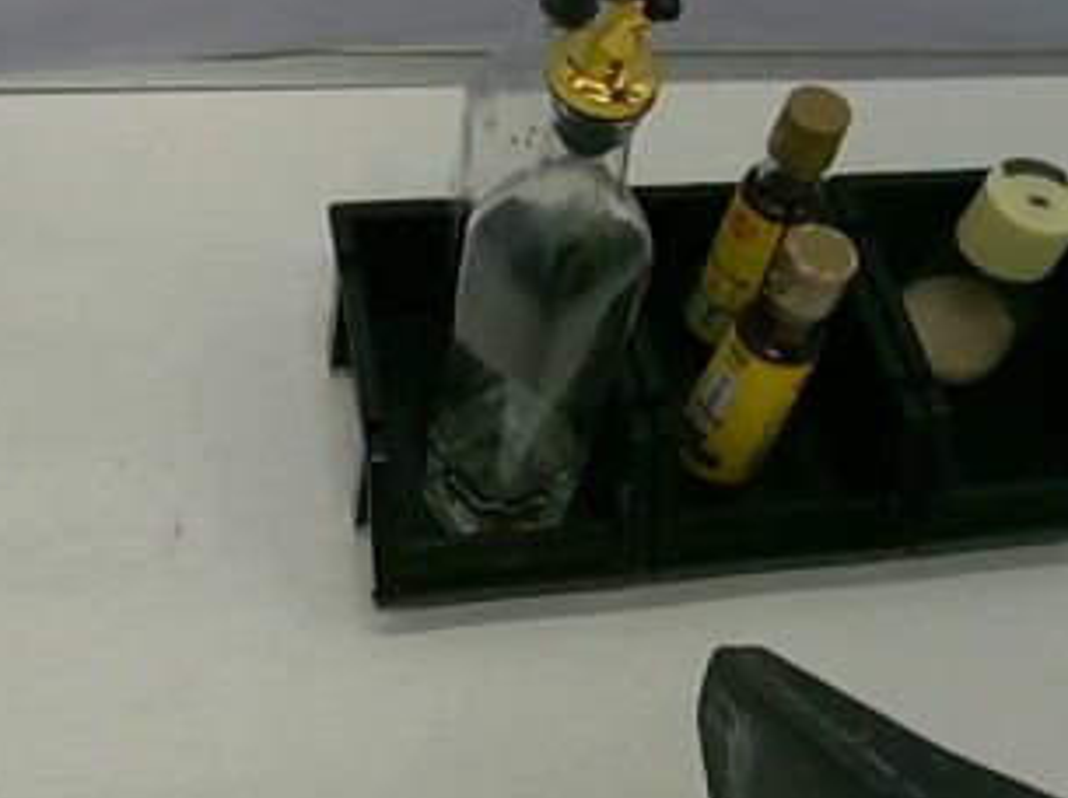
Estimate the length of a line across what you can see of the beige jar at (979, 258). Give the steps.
Physical size ≈ 4.9 cm
Edges: (950, 236), (1033, 299)
Size in pixels = sqrt((1033 - 950)^2 + (299 - 236)^2) = 104 px
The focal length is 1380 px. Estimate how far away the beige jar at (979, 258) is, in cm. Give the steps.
Depth = focal length * physical size / size in pixels = 1380 * 4.9 / 104 = 65.0 cm
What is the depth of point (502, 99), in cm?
49.3
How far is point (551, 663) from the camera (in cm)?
59.4
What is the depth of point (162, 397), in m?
0.658
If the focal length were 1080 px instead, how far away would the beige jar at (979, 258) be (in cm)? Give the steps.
Depth = focal length * physical size / size in pixels = 1080 * 4.9 / 104 = 50.9 cm
